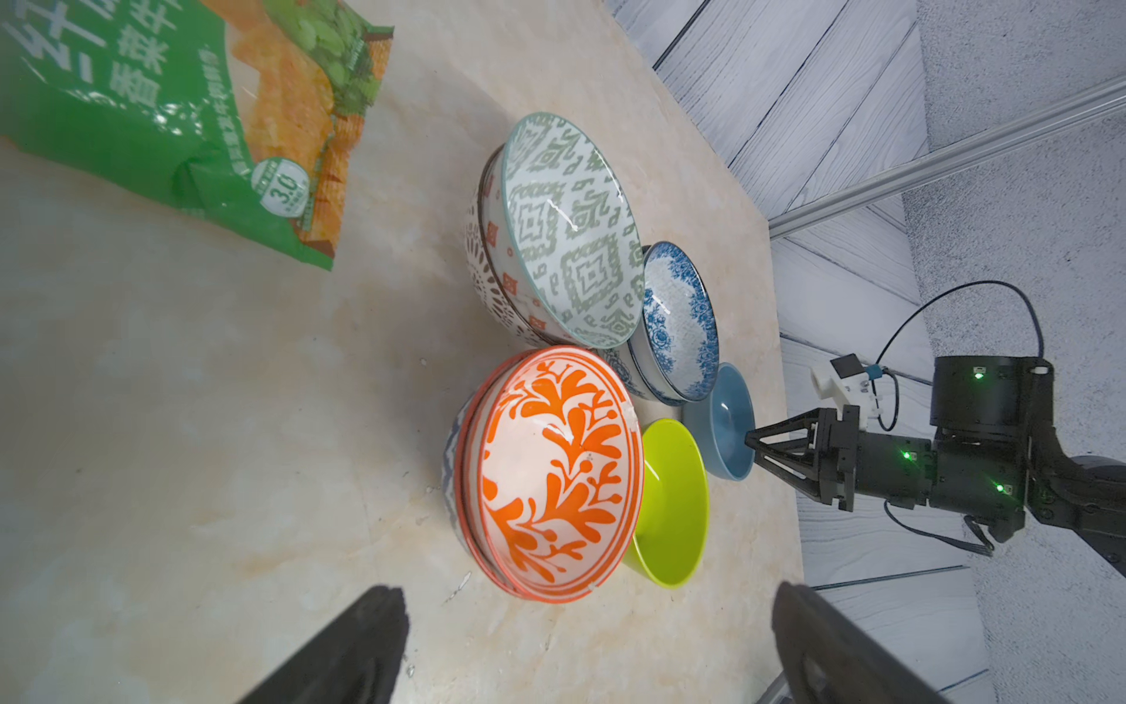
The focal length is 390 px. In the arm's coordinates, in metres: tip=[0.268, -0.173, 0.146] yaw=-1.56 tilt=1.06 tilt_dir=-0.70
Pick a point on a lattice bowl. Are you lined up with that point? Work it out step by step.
Lattice bowl: pixel (480, 260)
Spot straight below the gripper: (355, 540)
Offset right in the image ~ 0.022 m
Offset up in the image ~ 0.122 m
Image right, in the arm's axes = (cos(yaw), sin(yaw)) = (cos(-1.56), sin(-1.56)) = (0.011, -1.000)
Image up, in the arm's axes = (-sin(yaw), cos(yaw)) = (1.000, 0.011)
Move = offset right * image right + offset up * image up = 0.022 * (0.011, -1.000) + 0.122 * (1.000, 0.011) = (0.122, -0.021) m
Target = tip + move = (0.268, -0.173) + (0.122, -0.021) = (0.390, -0.194) m
Distance to move = sqrt(0.122**2 + (-0.021)**2) = 0.124 m
Lined up (within 0.02 m)? 0.124 >= 0.02, so no
